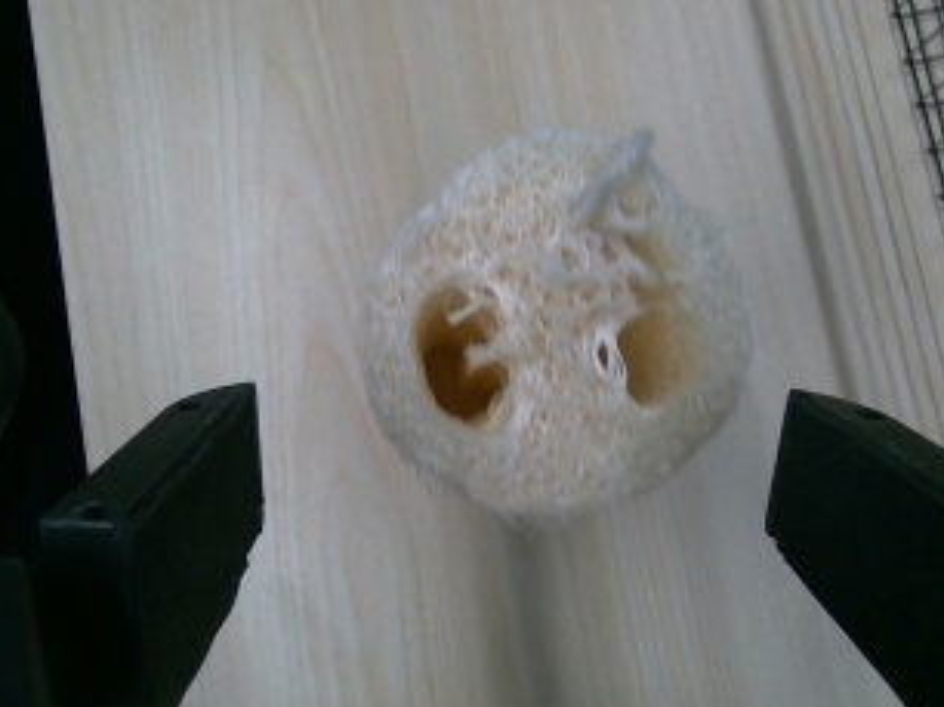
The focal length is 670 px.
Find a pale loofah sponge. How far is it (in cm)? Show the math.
Position in the image: (556, 344)
Endpoints: (393, 437), (705, 226)
Size in the image = √((705 − 393)² + (437 − 226)²) = 377 px
Actual size ≈ 5.9 cm
Depth = focal length × actual size / size in the image = 670 × 5.9 / 377 = 10.5 cm
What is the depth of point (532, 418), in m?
0.105
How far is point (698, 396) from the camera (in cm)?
10.4
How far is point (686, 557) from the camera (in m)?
0.179
